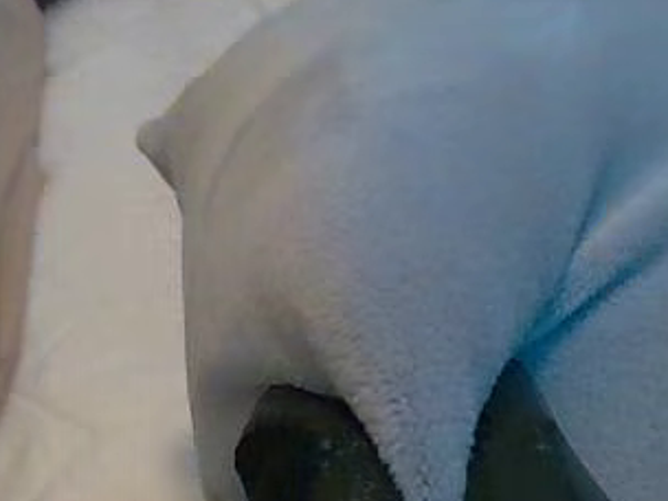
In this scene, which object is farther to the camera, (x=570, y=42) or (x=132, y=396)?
(x=132, y=396)

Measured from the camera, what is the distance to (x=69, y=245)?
2.112 ft

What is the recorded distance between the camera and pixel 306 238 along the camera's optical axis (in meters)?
0.085

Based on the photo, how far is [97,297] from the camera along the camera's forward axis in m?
0.580

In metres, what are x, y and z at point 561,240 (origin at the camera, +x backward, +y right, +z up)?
(-0.100, 0.025, 0.001)

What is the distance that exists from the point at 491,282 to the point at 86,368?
0.464 meters

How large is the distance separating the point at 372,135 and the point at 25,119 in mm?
787

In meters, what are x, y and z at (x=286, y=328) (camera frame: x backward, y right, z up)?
(-0.084, -0.005, -0.008)

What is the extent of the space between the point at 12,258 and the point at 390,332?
59.7 centimetres

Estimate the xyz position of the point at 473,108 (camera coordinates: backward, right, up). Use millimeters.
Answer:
(-105, 16, 16)

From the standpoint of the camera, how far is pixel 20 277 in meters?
0.609

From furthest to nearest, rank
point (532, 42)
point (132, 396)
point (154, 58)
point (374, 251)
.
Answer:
point (154, 58) → point (132, 396) → point (532, 42) → point (374, 251)

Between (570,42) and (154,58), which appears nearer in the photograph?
(570,42)

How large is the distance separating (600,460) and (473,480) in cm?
3.0

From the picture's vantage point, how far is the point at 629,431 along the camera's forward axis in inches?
3.75

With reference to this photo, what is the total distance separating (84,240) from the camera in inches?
25.51

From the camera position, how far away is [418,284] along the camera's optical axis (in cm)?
7.9

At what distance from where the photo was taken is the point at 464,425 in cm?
7.2

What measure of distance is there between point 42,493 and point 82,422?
0.050 m

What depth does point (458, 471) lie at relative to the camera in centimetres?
6.9

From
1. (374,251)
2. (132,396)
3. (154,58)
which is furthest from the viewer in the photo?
(154,58)
